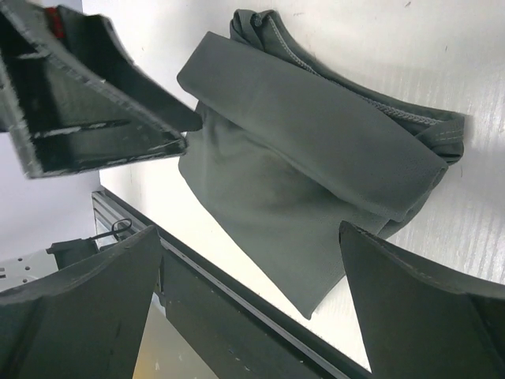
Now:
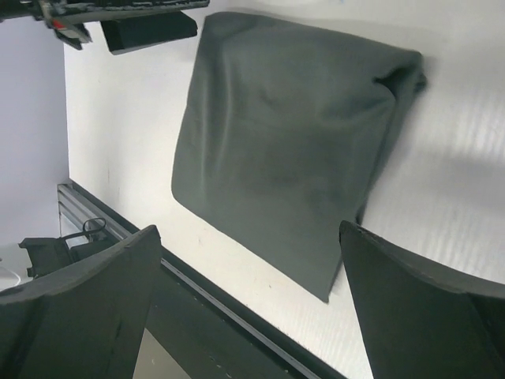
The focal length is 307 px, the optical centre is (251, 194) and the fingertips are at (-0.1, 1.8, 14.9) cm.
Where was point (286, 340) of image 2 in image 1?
[301, 329]
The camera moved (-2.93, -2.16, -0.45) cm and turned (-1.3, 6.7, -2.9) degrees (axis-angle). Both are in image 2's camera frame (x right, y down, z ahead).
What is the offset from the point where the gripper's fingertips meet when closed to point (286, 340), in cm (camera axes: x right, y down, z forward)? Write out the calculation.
In image 1: (301, 329)
Lens distortion: small
Corrected for the turn = (301, 329) rotated by (1.3, -6.7, 2.9) degrees = (258, 321)
Disparity in x = 258 − 286 = -28 px
Pixels from centre = 258 − 251 = 7 px
Depth = (focal length × move right − pixels from centre × move ahead) / disparity = (307 × (-2.93) − 7 × (-0.45)) / (-28) = (-899.51 − (-3.15)) / (-28) = -896.36 / (-28) = 32.0 cm
Right of the camera ≈ 3.7 cm
Down from the camera ≈ 15.4 cm
Offset = (right, down, depth) − fingertips = (3.7, 15.4, 32.0) − (-0.1, 1.8, 14.9) = (3.8, 13.6, 17.1) cm
Would the fingertips close on that exact spot? no
